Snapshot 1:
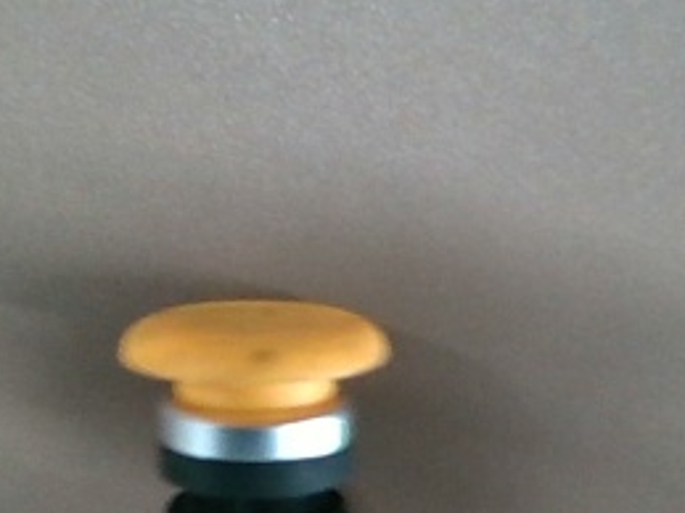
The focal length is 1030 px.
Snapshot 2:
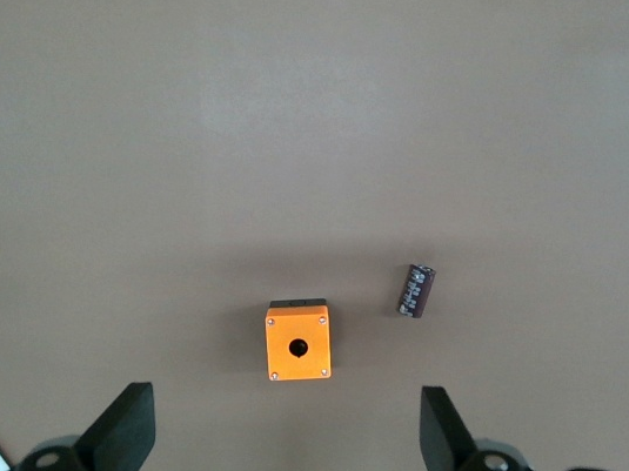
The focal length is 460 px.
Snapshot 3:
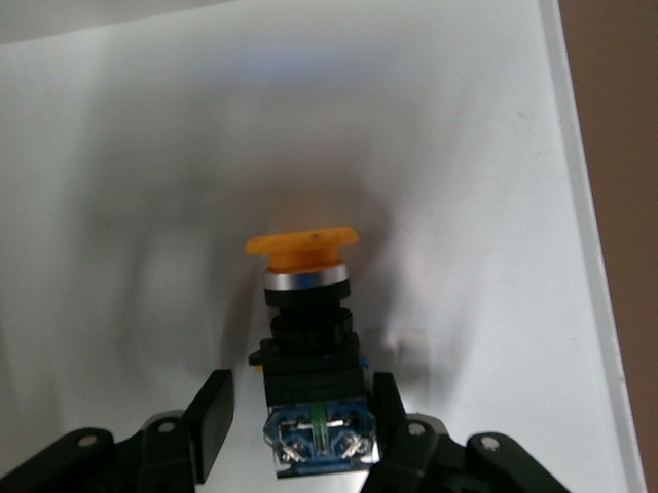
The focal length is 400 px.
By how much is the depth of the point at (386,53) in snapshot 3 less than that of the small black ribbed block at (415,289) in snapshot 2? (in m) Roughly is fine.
0.40 m
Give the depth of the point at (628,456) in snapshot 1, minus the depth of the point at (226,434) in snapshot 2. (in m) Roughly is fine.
-0.43 m
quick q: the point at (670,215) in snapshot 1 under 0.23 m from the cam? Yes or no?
Yes
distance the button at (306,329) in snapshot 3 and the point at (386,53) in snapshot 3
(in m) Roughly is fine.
0.11 m
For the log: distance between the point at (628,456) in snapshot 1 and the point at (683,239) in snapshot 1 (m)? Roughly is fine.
0.04 m
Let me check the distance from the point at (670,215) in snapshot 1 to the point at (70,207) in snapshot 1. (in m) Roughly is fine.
0.10 m
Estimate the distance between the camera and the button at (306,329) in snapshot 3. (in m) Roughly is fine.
0.13 m
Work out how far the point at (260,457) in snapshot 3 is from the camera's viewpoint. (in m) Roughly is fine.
0.16 m
